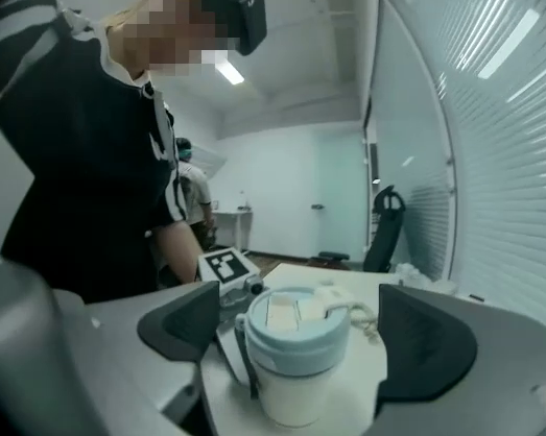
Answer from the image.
estimated depth of the surface at (319,85): 2.24 m
lens-to-surface at (244,183) distance: 3.00 m
measured depth of the surface at (222,93): 2.61 m
the surface at (326,141) depth estimate: 2.26 m
